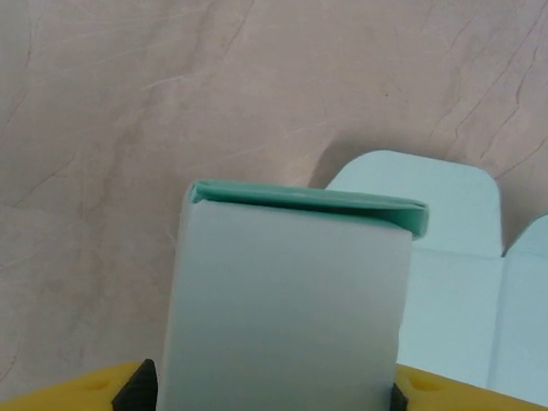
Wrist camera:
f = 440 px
How far off is the point at <167, 264> from the point at <471, 104> (inches)? Roughly is fine. Digits only. 6
depth from camera for the point at <471, 104>
[inches] Roughly is fine. Digits only. 8
Estimate the distance from the camera to the point at <328, 307>. [inches] Roughly is fine. Digits only. 3
which one is more distant the point at <508, 286> or the point at <48, 360> point at <508, 286>
Distance between the point at <32, 320> and the point at <76, 17> please
[inches] Roughly is fine. Digits only. 4
Give me the direct distance from the point at <48, 360> to the point at <508, 286>. [inches] Roughly is fine. Digits only. 8
